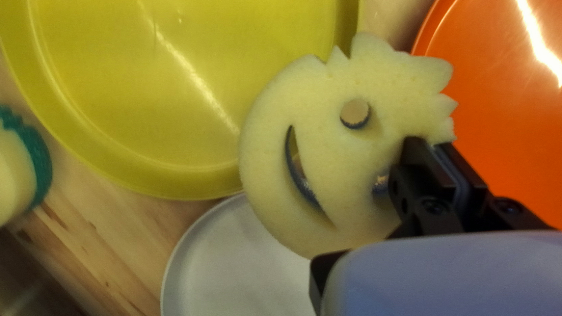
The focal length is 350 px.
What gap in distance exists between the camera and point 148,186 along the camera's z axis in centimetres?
27.8

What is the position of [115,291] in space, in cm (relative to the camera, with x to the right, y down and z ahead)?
(-15.7, 12.7, 33.3)

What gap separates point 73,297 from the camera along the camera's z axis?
0.34 meters

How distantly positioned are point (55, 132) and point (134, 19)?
0.342 feet

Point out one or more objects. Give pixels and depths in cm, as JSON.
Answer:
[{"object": "off-white plate", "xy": [232, 288], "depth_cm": 31.6}, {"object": "yellow plate", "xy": [133, 98], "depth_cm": 27.5}, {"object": "red plate", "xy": [509, 111], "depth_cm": 25.3}]

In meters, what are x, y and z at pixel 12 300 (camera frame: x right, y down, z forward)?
(-0.265, 0.141, 0.347)

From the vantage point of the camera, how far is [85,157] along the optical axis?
0.28m

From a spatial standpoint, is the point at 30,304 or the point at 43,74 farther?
the point at 30,304

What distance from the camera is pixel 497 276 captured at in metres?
0.07

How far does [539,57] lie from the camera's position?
24.0cm

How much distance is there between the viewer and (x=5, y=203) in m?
0.27

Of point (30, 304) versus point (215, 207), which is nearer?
point (215, 207)

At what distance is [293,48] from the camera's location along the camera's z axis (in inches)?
10.02

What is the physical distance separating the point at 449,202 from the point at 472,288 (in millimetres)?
53

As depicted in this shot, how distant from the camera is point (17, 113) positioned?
11.49 inches

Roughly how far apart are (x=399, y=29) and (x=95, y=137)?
0.809 ft

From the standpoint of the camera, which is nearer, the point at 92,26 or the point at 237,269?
the point at 92,26

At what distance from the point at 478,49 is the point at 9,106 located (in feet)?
1.19
